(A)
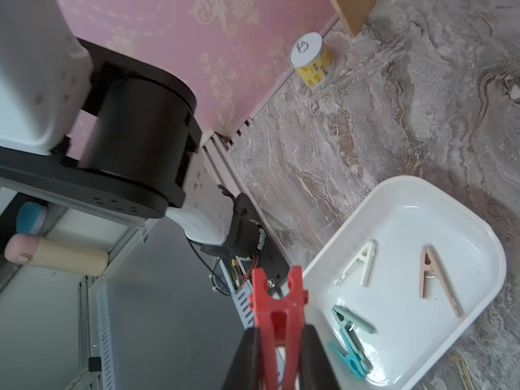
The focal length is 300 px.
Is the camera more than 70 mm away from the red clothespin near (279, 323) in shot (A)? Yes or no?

Yes.

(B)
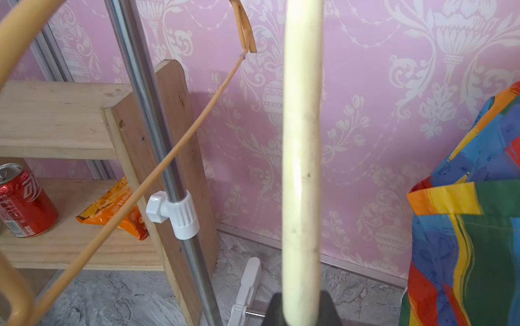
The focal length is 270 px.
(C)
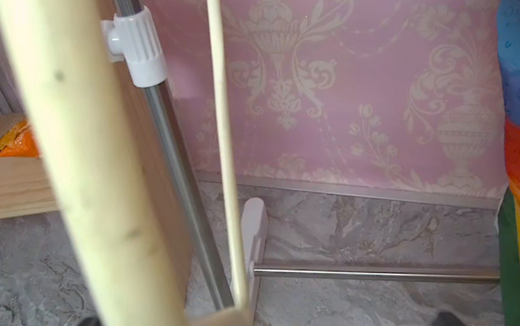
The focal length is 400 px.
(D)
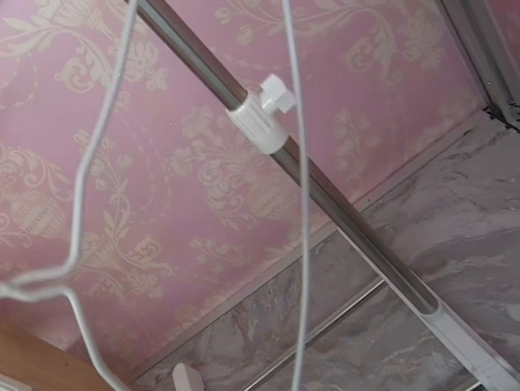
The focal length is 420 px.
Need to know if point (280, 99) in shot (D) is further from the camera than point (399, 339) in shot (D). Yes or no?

No.

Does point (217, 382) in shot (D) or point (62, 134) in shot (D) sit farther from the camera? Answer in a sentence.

That would be point (217, 382) in shot (D).

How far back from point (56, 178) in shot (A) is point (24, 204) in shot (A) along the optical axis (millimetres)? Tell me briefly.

622 mm more distance.

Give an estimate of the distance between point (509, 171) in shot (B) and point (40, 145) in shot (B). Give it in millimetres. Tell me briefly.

477 mm

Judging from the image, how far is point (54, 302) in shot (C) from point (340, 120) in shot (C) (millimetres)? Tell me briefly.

Around 503 mm.

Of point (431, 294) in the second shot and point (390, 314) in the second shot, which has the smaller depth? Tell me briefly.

Point (431, 294) in the second shot.

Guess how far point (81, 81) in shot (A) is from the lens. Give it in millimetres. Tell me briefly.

192 mm from the camera.

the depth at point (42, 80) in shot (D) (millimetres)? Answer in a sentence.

I'd say 518 mm.

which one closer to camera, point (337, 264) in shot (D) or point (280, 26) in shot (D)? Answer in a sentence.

The closer one is point (280, 26) in shot (D).

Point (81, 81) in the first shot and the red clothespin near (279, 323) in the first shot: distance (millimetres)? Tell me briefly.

approx 184 mm

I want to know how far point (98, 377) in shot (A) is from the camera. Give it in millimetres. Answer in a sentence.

I'd estimate 714 mm.

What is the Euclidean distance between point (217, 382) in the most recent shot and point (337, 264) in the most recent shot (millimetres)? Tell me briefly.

Roughly 274 mm in a straight line.

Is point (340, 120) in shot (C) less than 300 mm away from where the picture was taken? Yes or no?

No.

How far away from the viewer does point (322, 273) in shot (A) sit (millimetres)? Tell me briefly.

Depth: 424 mm.

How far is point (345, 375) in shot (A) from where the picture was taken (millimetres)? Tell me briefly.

Maybe 386 mm.

